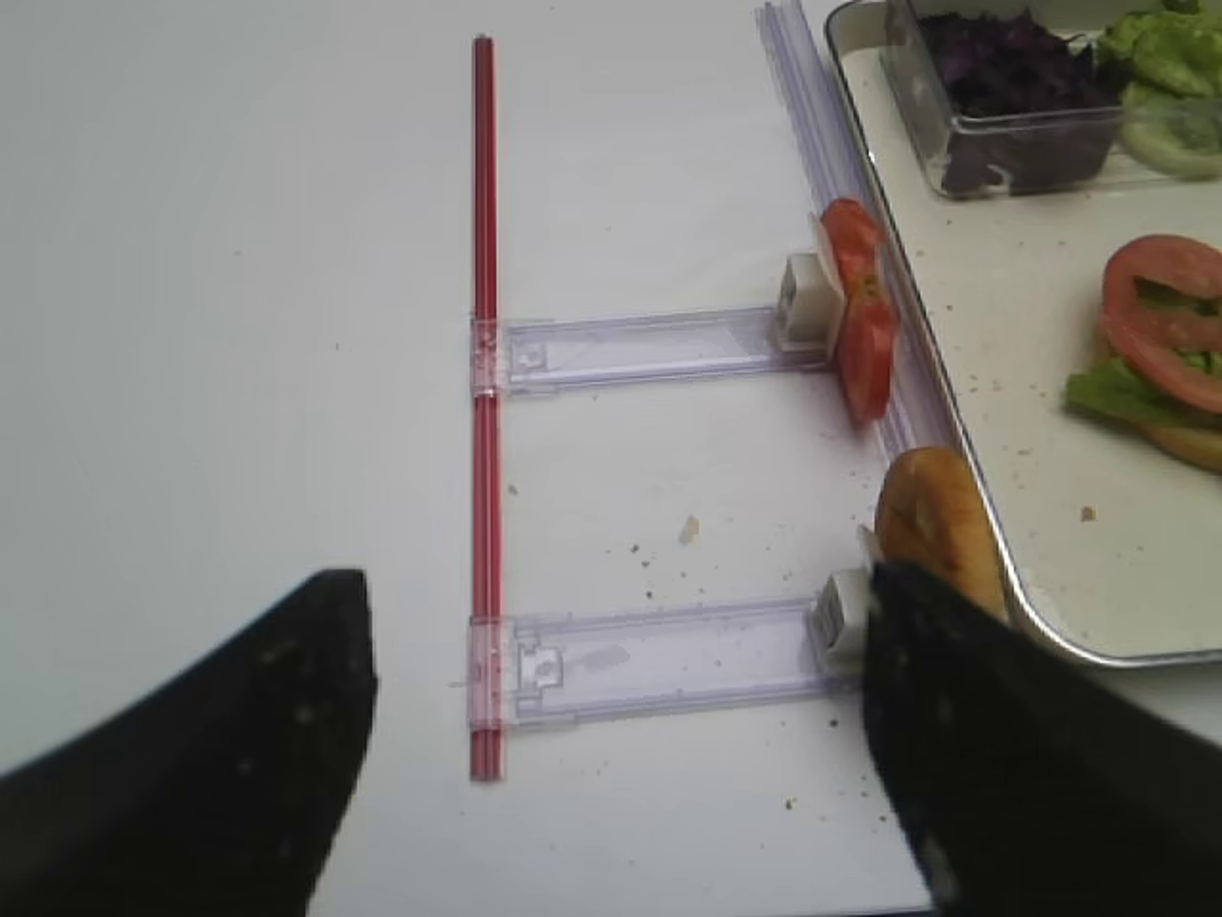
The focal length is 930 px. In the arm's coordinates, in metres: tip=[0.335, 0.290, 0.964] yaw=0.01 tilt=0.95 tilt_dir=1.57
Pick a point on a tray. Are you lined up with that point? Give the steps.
Tray: pixel (1104, 526)
Spot straight below the gripper: (607, 866)
Offset right in the image ≈ 0.187 m
Offset up in the image ≈ 0.113 m
Image right, in the arm's axes = (cos(yaw), sin(yaw)) = (cos(0.01), sin(0.01)) = (1.000, 0.010)
Image up, in the arm's axes = (-sin(yaw), cos(yaw)) = (-0.010, 1.000)
Move = offset right · image right + offset up · image up = 0.187 · (1.000, 0.010) + 0.113 · (-0.010, 1.000) = (0.186, 0.115) m
New position = tip + move = (0.335, 0.290) + (0.186, 0.115) = (0.521, 0.405) m
Distance to move = √(0.186² + 0.115²) = 0.219 m
Lined up (within 0.02 m)? 0.219 ≥ 0.02, so no
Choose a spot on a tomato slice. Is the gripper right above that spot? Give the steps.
Tomato slice: pixel (1148, 335)
Spot straight below the gripper: (607, 866)
Offset right in the image ≈ 0.210 m
Offset up in the image ≈ 0.181 m
Image right, in the arm's axes = (cos(yaw), sin(yaw)) = (cos(0.01), sin(0.01)) = (1.000, 0.010)
Image up, in the arm's axes = (-sin(yaw), cos(yaw)) = (-0.010, 1.000)
Move = offset right · image right + offset up · image up = 0.210 · (1.000, 0.010) + 0.181 · (-0.010, 1.000) = (0.208, 0.183) m
New position = tip + move = (0.335, 0.290) + (0.208, 0.183) = (0.543, 0.473) m
Distance to move = √(0.208² + 0.183²) = 0.277 m
Lined up (within 0.02 m)? 0.277 ≥ 0.02, so no
